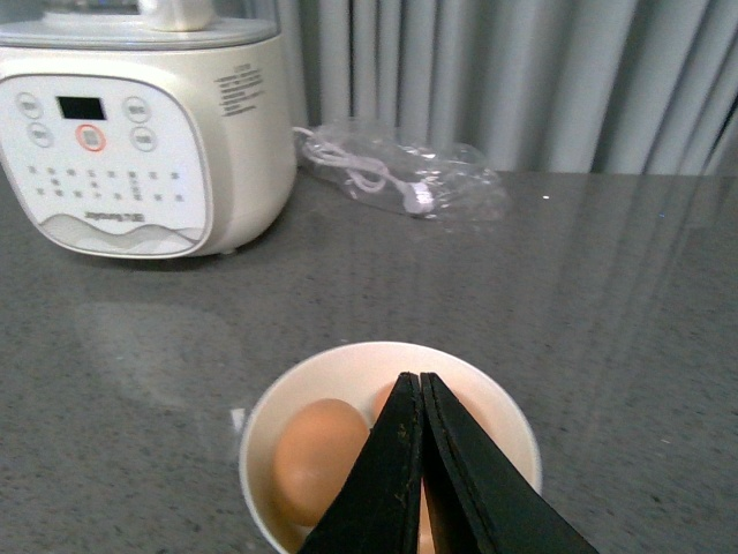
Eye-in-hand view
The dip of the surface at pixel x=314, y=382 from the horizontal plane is 51°.
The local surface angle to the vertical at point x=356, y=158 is 45°.
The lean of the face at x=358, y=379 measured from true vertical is 37°.
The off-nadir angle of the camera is 58°.
